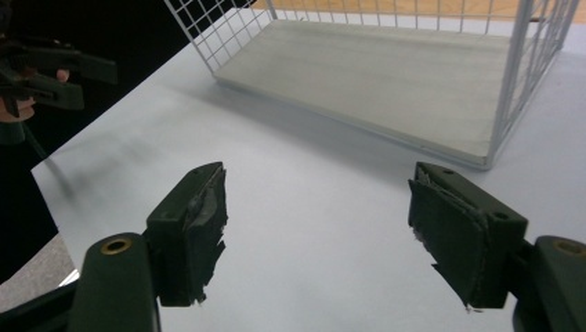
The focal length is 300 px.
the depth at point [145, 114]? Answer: 19.1 inches
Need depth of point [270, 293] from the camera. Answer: 9.4 inches
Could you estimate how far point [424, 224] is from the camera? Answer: 3.7 inches
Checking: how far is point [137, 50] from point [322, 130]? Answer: 36.1 inches
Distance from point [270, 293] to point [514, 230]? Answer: 8.0 inches
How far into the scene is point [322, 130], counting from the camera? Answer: 12.9 inches
